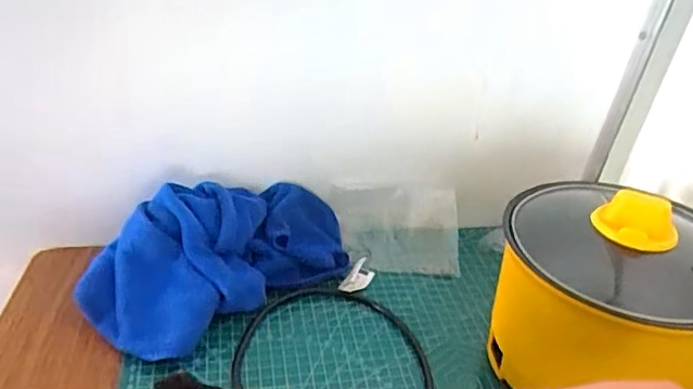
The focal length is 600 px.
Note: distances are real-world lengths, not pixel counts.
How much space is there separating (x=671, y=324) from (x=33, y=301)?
49.3 cm

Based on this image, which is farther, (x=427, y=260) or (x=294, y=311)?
(x=427, y=260)

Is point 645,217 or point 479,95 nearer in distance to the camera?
point 645,217

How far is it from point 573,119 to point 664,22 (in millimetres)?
115

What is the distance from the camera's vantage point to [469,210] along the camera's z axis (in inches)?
25.75

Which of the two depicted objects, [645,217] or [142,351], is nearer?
[645,217]

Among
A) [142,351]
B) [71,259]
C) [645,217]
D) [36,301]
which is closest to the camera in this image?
[645,217]

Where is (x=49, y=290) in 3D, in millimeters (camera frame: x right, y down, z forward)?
(-264, 86, 537)

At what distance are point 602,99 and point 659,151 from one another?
4.30 inches

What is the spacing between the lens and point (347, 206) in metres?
0.598

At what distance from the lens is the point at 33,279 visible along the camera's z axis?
556 mm

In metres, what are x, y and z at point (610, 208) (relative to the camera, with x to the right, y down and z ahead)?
(0.187, 0.010, 0.429)

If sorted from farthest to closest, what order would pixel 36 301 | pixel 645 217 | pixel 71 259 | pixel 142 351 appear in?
pixel 71 259 > pixel 36 301 > pixel 142 351 > pixel 645 217

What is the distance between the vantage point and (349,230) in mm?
602

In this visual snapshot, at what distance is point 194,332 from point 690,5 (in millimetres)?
524

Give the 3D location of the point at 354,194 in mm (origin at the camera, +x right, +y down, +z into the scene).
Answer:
(8, 0, 599)

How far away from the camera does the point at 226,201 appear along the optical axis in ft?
1.709

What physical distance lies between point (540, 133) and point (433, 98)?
0.119 meters

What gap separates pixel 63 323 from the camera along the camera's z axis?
1.564 ft

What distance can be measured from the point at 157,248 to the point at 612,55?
44.3cm

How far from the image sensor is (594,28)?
1.809 ft

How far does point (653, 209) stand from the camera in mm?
415

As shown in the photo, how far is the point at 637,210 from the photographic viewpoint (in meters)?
0.419
